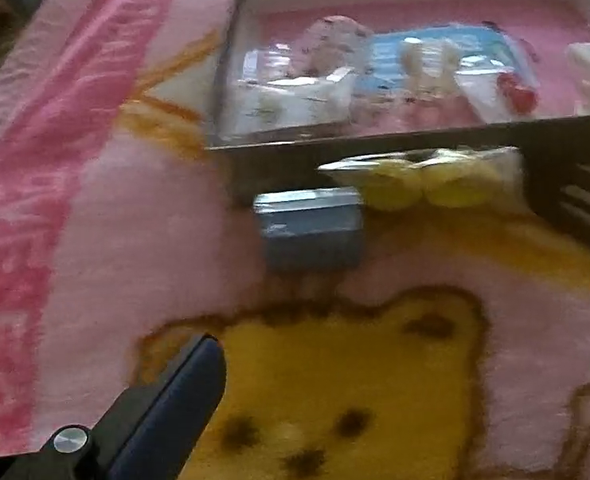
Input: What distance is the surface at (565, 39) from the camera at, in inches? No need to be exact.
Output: 13 inches
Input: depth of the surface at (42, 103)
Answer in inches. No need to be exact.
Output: 14 inches
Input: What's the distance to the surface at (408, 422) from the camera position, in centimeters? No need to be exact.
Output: 17 centimeters
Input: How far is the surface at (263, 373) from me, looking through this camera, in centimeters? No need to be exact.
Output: 19 centimeters
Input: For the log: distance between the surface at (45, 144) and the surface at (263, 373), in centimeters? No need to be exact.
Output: 25 centimeters
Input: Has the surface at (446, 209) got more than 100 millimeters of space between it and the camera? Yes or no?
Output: Yes
